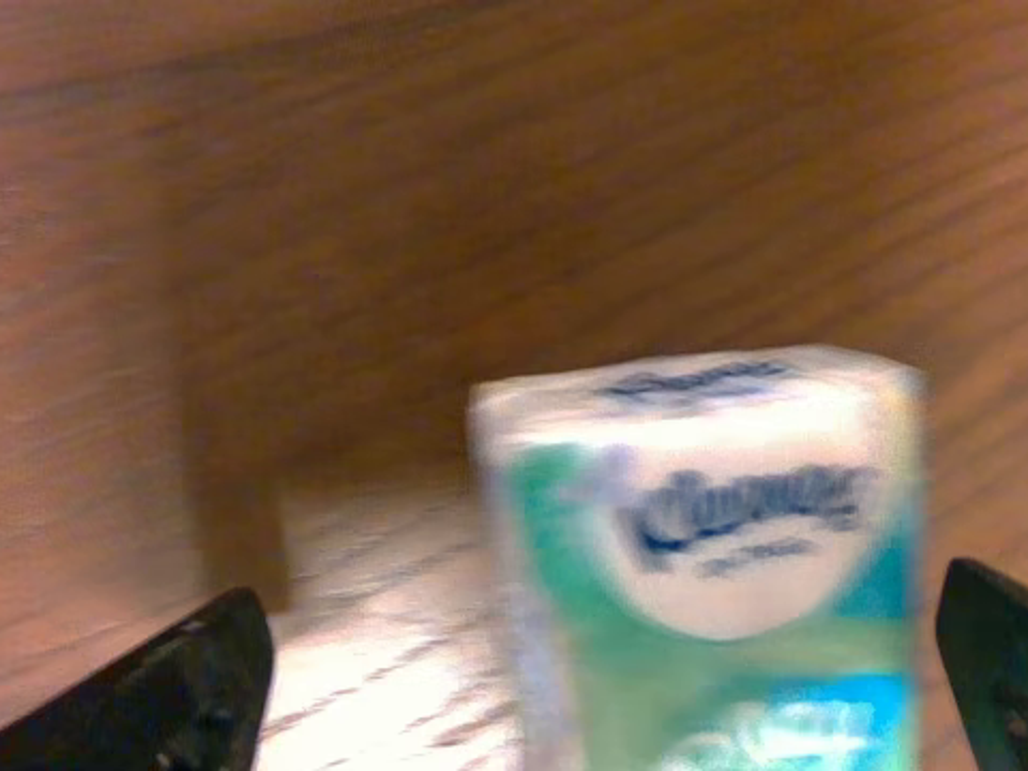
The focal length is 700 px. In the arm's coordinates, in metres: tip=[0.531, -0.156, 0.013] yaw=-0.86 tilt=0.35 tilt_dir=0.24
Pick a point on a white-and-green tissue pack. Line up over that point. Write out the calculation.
White-and-green tissue pack: at (705, 478)
Spot straight below the gripper: (585, 637)
Gap right in the image: about 0.011 m
Gap up in the image: about 0.026 m
Image right, in the arm's axes = (cos(yaw), sin(yaw)) = (cos(-0.86), sin(-0.86)) = (0.652, -0.758)
Image up, in the arm's axes = (-sin(yaw), cos(yaw)) = (0.758, 0.652)
Move = gap right * image right + gap up * image up = 0.011 * (0.652, -0.758) + 0.026 * (0.758, 0.652) = (0.027, 0.009) m
New position = tip + move = (0.531, -0.156) + (0.027, 0.009) = (0.558, -0.147) m
Distance to move = sqrt(0.027^2 + 0.009^2) = 0.028 m
Lined up to begin with (within 0.02 m)? 0.028 >= 0.02, so no
